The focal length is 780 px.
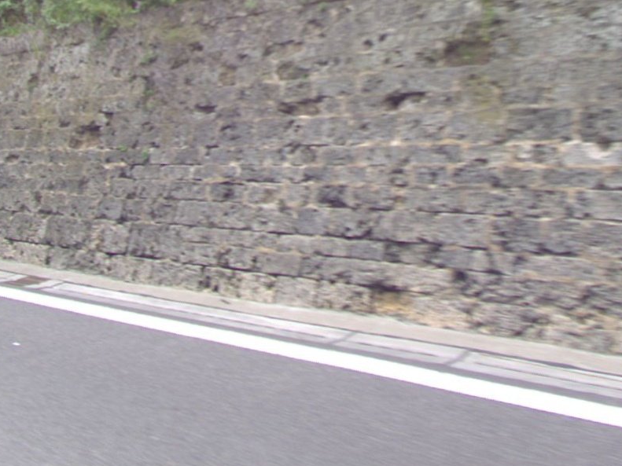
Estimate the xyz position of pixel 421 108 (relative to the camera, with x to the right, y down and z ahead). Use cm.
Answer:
(93, -103, 665)

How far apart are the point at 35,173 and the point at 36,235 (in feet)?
2.82

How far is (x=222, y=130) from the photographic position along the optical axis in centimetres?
813

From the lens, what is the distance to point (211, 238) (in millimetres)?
7914

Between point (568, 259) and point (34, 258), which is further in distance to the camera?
point (34, 258)

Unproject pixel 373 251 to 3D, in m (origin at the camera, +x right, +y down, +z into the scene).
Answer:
(0.51, 0.15, 6.67)

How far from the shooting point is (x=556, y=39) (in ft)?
19.8

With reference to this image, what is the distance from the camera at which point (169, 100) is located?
871 centimetres

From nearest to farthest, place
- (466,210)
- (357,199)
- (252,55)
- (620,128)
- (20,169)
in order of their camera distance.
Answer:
(620,128), (466,210), (357,199), (252,55), (20,169)

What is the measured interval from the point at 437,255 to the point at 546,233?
2.94 ft

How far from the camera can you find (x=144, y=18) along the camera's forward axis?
9.28 m

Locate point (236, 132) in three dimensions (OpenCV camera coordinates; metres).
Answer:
(-0.77, -1.00, 7.94)

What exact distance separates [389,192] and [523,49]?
157 centimetres

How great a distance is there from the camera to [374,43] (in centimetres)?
704

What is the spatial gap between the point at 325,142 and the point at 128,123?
3.04 metres

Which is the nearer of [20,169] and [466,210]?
[466,210]

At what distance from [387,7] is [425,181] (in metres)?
1.71

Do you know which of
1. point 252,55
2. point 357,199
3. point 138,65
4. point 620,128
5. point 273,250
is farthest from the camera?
point 138,65

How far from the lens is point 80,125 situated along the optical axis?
9.75 meters

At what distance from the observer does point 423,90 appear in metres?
6.69

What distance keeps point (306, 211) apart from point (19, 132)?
5321 millimetres

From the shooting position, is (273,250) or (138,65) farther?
(138,65)

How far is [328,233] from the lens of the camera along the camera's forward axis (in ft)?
23.1
